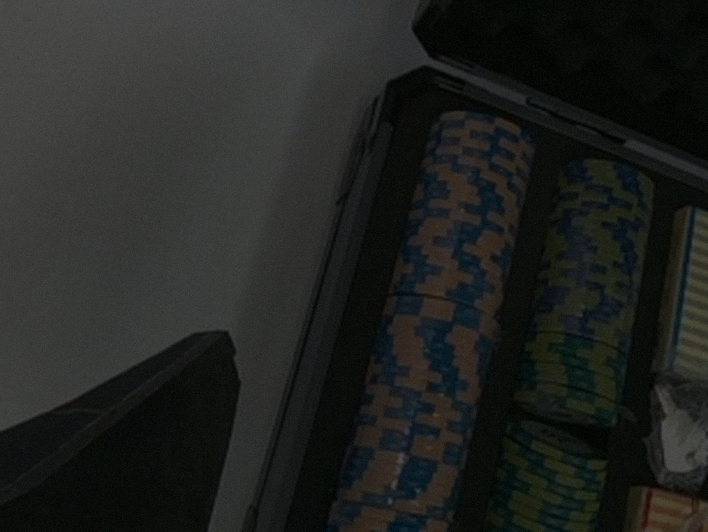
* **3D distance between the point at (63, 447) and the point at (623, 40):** 26 centimeters
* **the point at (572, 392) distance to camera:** 30 centimeters
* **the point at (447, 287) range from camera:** 29 centimeters
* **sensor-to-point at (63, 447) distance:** 10 centimeters
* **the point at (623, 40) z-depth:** 31 centimeters
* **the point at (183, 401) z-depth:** 13 centimeters
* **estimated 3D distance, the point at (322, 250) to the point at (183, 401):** 22 centimeters
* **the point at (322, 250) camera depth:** 35 centimeters
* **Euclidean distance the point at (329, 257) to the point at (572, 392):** 10 centimeters
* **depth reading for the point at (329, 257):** 33 centimeters
